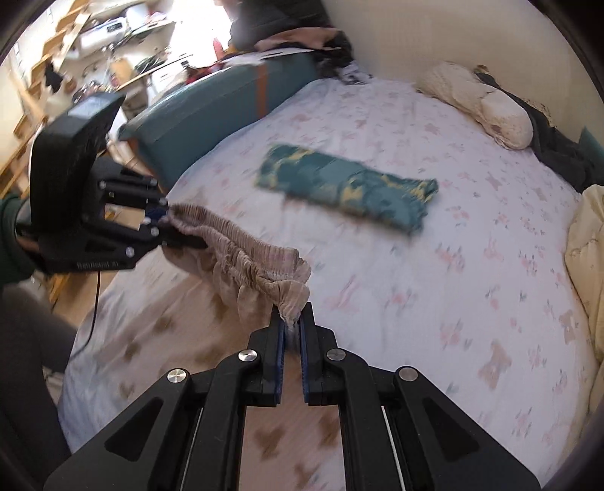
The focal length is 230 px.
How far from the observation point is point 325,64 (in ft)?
2.87

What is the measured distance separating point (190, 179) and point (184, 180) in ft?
0.05

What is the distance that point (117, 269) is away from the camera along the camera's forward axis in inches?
5.17

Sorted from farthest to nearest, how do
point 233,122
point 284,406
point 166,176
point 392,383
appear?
point 233,122, point 166,176, point 284,406, point 392,383

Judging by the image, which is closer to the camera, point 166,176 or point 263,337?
point 263,337

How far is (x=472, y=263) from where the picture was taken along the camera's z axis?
0.28 metres

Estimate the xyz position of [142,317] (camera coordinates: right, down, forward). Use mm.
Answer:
(-253, 111, 318)

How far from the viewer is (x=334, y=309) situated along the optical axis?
0.980ft

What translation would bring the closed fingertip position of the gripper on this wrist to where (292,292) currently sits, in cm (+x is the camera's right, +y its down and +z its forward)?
(-0.1, -1.6, -1.5)

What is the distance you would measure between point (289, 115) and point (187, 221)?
2.046 ft

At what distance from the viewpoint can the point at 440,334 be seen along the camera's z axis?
0.794 feet

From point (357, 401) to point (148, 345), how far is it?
0.35 metres

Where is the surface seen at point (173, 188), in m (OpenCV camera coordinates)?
(-0.277, -0.143, 0.471)

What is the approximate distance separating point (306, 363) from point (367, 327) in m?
0.23

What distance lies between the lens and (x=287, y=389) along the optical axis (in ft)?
0.80

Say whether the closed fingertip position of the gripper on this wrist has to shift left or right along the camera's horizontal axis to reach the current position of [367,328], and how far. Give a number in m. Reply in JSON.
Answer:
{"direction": "right", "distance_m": 0.093}

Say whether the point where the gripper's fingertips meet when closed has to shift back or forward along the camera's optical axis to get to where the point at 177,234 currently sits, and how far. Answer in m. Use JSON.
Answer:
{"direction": "forward", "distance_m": 0.041}

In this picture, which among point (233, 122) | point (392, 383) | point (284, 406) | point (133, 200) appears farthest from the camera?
point (233, 122)

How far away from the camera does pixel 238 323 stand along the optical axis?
0.980 feet

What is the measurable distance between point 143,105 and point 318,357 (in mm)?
2914

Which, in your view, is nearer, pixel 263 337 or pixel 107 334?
pixel 263 337

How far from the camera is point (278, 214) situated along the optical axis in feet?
1.32

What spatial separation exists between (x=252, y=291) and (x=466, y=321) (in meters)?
0.29

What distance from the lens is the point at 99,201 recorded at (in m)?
0.14

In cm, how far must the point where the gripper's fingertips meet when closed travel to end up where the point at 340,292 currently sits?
19.3

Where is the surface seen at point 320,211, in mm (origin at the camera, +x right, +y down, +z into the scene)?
(46, -67, 389)
